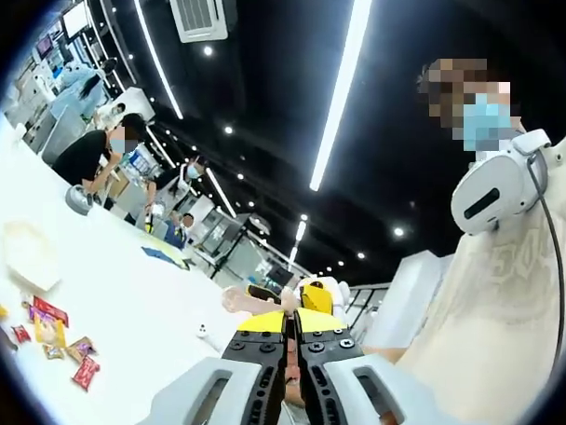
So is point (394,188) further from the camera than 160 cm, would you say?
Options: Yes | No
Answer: Yes
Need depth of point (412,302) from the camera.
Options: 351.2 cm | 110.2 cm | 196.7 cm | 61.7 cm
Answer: 196.7 cm
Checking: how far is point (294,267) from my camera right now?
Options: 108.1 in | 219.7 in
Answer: 219.7 in
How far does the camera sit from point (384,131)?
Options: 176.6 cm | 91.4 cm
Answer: 176.6 cm
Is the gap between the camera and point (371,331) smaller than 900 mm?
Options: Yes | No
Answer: No
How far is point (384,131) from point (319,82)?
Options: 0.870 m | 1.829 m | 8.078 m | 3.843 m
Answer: 0.870 m
